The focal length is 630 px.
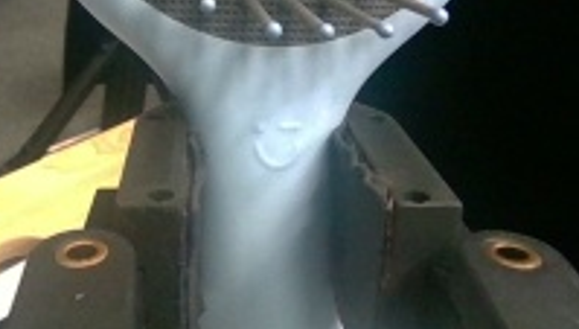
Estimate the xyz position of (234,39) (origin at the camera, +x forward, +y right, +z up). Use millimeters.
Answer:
(84, -8, 17)

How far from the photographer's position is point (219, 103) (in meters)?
0.086

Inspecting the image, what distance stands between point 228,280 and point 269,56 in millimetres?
35

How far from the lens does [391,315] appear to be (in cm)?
7.9

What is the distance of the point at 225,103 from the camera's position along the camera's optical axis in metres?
0.086

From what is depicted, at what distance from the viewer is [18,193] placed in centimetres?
45.7

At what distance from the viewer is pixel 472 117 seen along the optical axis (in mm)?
978

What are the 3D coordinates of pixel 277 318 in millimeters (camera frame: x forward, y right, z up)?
(99, -2, -24)

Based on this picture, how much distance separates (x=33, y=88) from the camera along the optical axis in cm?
180.4

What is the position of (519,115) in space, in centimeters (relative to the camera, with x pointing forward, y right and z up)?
(95.6, 32.4, 7.3)

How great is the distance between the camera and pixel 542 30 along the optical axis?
3.027 ft

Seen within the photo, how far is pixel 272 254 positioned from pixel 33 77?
1950 mm

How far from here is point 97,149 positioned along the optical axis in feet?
1.736

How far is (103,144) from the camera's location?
53.7 cm

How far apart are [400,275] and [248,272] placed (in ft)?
0.090
